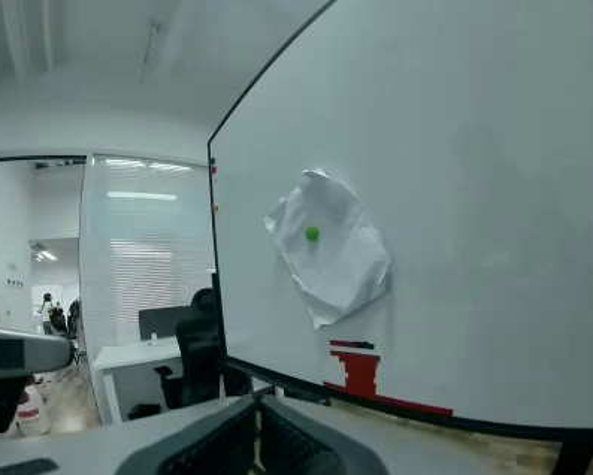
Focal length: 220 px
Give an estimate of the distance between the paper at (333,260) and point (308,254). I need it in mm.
67 millimeters
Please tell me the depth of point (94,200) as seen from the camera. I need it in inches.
56.9 inches
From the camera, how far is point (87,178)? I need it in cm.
144.2 centimeters
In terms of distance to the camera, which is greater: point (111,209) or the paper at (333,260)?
Point (111,209)
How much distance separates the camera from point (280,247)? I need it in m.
0.533 meters
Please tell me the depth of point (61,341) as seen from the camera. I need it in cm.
9.0 centimeters
